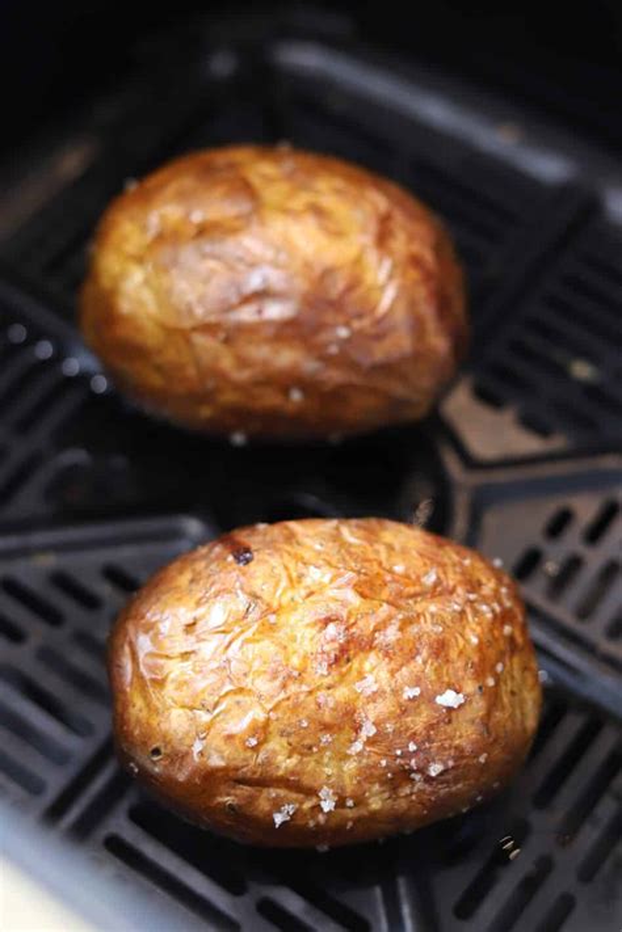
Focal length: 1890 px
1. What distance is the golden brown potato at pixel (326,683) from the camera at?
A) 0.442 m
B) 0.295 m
A)
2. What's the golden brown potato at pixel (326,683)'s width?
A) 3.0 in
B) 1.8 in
A)
